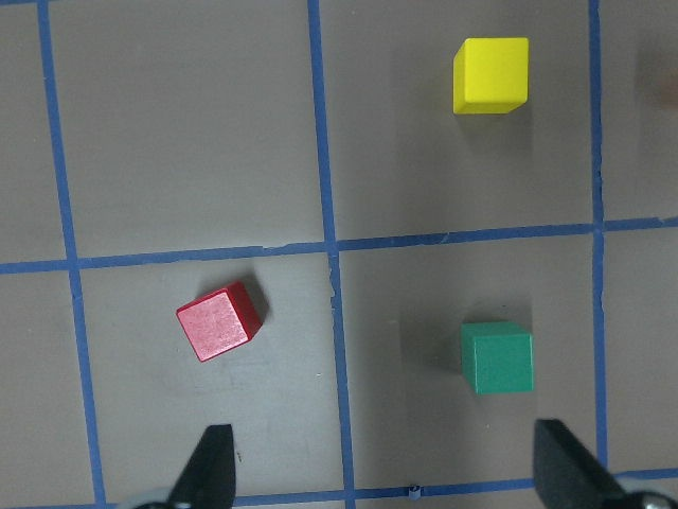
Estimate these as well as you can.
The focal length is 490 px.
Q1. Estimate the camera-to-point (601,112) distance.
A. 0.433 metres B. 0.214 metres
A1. A. 0.433 metres

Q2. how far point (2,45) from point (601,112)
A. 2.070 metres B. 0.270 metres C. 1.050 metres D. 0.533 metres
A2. D. 0.533 metres

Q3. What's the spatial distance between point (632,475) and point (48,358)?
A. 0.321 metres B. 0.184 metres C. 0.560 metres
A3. C. 0.560 metres

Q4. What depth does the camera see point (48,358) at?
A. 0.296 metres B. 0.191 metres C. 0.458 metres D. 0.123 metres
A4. C. 0.458 metres

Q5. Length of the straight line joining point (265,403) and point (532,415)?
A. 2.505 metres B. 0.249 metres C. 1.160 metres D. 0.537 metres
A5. B. 0.249 metres

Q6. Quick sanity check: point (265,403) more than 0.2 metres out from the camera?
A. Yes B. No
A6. A. Yes

